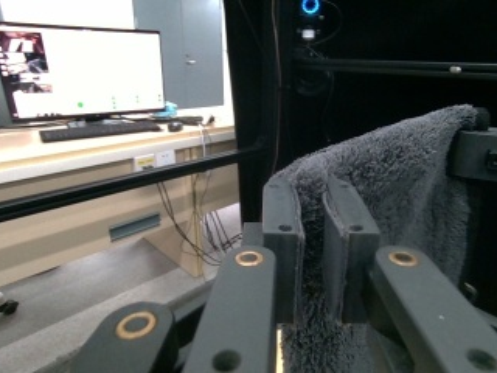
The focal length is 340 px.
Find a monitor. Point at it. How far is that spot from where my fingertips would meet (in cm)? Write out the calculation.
Where the fingertips would meet: at (300, 209), depth ≈ 11.4 cm
Monitor: at (81, 73), depth ≈ 137.6 cm
Forward = object depth - fingertip depth = 137.6 - 11.4 = 126.2 cm
Right of the fingertips ≈ -79.4 cm
Down from the fingertips ≈ -47.2 cm
Distance = √(forward² + right² + down²) = √(126.2² + (-79.4)² + (-47.2)²) = 156.4 cm
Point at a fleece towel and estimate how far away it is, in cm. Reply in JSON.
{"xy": [392, 160], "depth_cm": 15.3}
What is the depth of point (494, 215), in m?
0.97
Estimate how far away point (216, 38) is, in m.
4.82
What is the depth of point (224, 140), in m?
1.55
